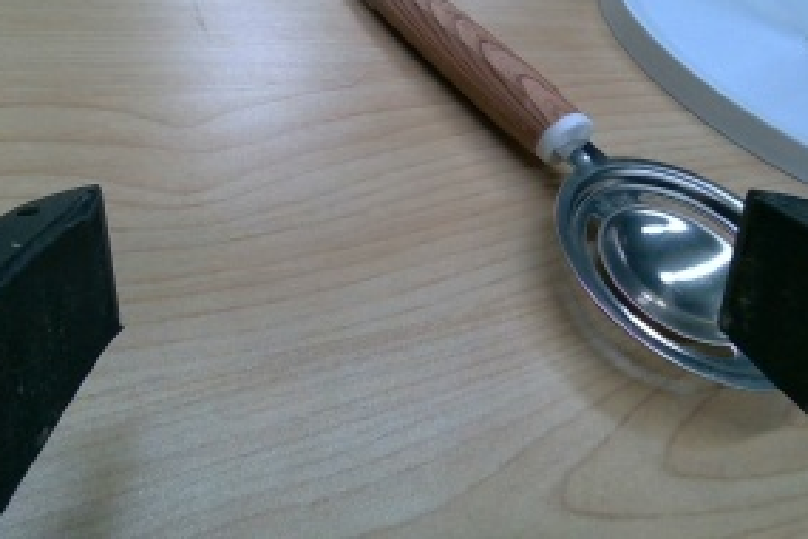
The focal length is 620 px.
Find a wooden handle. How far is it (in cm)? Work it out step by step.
Pixel: (514, 95)
Edges: (441, 73), (481, 28)
Span in the image = sqrt((481 - 441)^2 + (73 - 28)^2) = 60 px
Physical span: about 1.9 cm
Distance = focal length * physical span / span in the image = 620 * 1.9 / 60 = 19.6 cm
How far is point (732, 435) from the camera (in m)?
0.14
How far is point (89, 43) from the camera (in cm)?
18.4
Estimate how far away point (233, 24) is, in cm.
20.7
